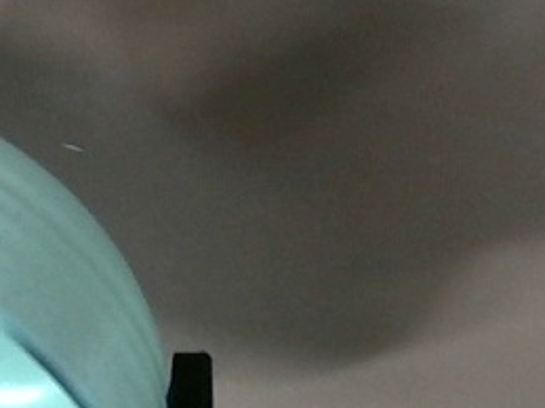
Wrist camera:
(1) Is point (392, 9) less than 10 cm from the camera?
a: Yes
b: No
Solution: b
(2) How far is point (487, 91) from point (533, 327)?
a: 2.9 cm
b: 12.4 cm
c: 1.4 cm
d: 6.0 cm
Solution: d
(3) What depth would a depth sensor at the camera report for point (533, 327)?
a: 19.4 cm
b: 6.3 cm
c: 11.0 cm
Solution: a
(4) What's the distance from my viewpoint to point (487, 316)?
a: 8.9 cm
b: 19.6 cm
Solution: b
